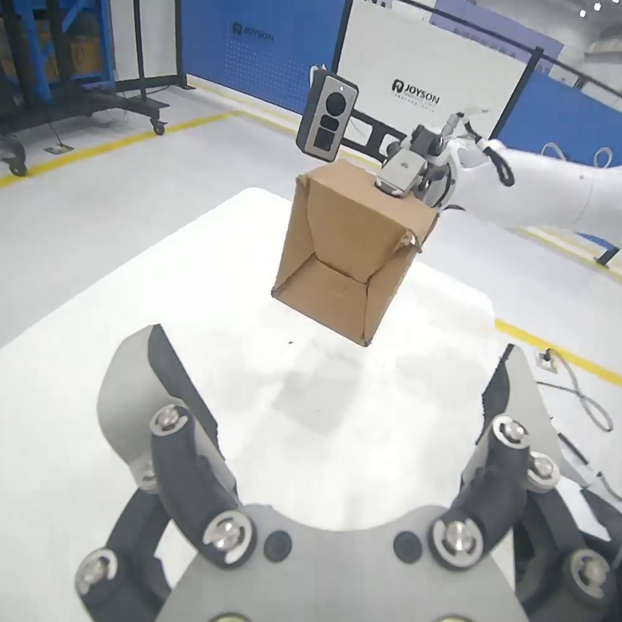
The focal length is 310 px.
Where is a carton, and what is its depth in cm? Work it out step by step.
Pixel: (346, 259)
Edge pixels: (303, 315), (375, 186)
Apparent size = √((375 - 303)² + (315 - 186)²) = 148 px
Actual size ≈ 9.4 cm
Depth = focal length × actual size / apparent size = 310 × 9.4 / 148 = 19.7 cm
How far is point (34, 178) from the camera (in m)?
1.37
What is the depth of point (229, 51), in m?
2.56
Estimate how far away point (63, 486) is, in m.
0.24
